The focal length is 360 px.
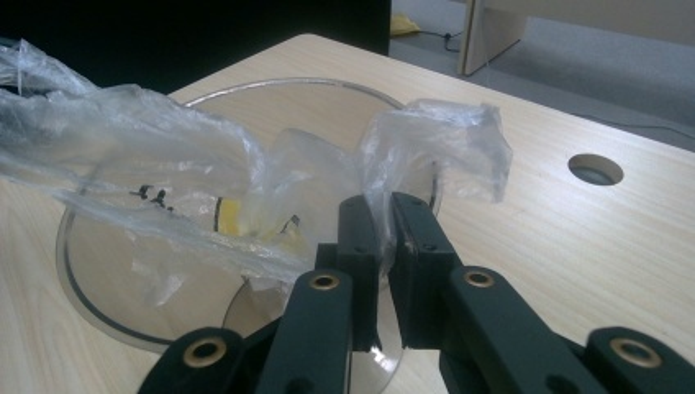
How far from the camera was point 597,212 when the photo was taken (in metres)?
0.33

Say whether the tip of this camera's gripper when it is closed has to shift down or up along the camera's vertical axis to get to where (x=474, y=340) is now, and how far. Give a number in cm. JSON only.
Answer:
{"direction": "down", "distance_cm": 1.8}

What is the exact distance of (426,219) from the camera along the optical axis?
0.09 m

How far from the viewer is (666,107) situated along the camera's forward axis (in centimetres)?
144.2

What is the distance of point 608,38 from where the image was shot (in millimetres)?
1873

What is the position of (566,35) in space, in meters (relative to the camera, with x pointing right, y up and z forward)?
(1.204, 0.885, 1.939)

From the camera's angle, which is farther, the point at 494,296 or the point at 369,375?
the point at 369,375

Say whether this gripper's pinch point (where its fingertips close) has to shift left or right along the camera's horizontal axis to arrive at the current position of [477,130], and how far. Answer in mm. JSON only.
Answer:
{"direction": "right", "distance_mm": 39}

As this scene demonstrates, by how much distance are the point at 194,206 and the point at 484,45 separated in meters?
1.80

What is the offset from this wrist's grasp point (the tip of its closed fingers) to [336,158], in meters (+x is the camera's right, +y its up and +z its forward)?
(-0.013, 0.022, 0.030)

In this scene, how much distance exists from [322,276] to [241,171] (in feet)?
0.38

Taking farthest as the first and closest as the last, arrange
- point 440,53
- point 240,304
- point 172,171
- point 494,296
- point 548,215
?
1. point 440,53
2. point 548,215
3. point 240,304
4. point 172,171
5. point 494,296

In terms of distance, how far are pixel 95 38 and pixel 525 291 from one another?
94.0 cm

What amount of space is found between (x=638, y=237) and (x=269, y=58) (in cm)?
56.1

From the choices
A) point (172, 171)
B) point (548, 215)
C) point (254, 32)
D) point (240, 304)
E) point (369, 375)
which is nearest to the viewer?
point (172, 171)

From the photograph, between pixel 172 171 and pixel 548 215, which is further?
pixel 548 215

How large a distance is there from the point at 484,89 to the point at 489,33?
1.39 meters

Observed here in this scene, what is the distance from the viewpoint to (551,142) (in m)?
0.40

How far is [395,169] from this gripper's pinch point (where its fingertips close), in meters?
0.02

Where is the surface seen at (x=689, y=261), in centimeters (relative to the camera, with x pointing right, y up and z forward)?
(27.3, -5.2, 28.3)

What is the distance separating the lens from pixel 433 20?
81.10 inches

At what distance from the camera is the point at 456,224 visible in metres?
0.33

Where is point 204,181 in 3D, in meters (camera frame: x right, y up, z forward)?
(-0.070, 0.008, 0.174)

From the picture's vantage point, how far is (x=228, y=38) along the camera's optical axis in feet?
3.21

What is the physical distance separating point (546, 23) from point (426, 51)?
2.623ft

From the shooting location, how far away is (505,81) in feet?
5.46
